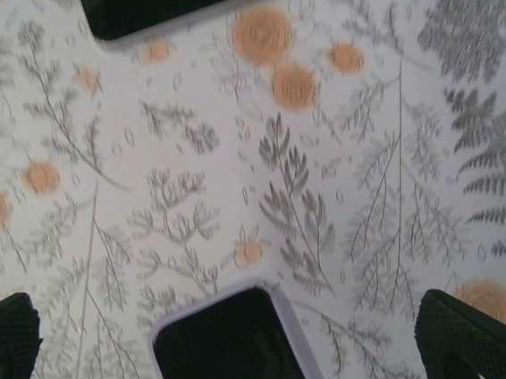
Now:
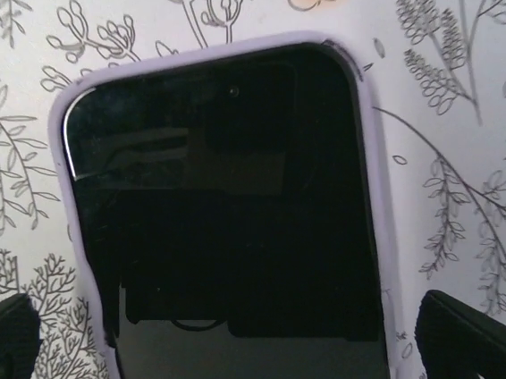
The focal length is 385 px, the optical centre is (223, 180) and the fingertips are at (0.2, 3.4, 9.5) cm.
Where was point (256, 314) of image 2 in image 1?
out of view
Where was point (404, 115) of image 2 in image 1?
[300, 300]
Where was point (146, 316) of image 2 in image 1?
out of view
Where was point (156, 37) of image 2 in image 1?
[184, 292]
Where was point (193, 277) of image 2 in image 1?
out of view
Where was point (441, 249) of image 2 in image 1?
[340, 361]
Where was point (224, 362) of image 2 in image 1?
out of view
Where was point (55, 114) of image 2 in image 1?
[148, 341]
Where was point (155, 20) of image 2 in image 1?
[182, 286]
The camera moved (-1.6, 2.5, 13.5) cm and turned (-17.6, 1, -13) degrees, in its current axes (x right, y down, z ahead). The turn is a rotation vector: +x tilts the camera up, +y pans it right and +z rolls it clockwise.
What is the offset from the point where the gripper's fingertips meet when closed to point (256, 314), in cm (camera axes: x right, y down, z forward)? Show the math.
Match in image 1: out of view, so can't triangulate
Estimated depth ≈ 10.7 cm
Right of the camera = (x - centre x) · depth / focal length = (256 - 223) · 10.7 / 385 = 0.9 cm
Down from the camera = (y - centre y) · depth / focal length = (314 - 180) · 10.7 / 385 = 3.7 cm
From the fingertips = (right, down, depth) - fingertips = (0.9, 3.7, 10.7) - (0.2, 3.4, 9.5) = (0.7, 0.3, 1.2) cm
Between the fingers? maybe
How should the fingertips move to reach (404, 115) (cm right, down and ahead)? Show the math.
Match in image 1: (300, 300)
Lens distortion: small
Corrected for the turn = (300, 300) rotated by (17.6, -1, 13) degrees = (275, 191)
Disparity in x = 275 - 404 = -129 px
Pixels from centre = 275 - 223 = 52 px
Depth = (focal length · move right - pixels from centre · move ahead) / disparity = (385 · (-1.6) - 52 · 13.5) / (-129) = (-616 - 702) / (-129) = -1318 / (-129) = 10.2 cm
Right of the camera = (x - centre x) · depth / focal length = (404 - 223) · 10.2 / 385 = 4.8 cm
Down from the camera = (y - centre y) · depth / focal length = (115 - 180) · 10.2 / 385 = -1.7 cm
From the fingertips = (right, down, depth) - fingertips = (4.8, -1.7, 10.2) - (0.2, 3.4, 9.5) = (4.6, -5.1, 0.7) cm
Between the fingers? no
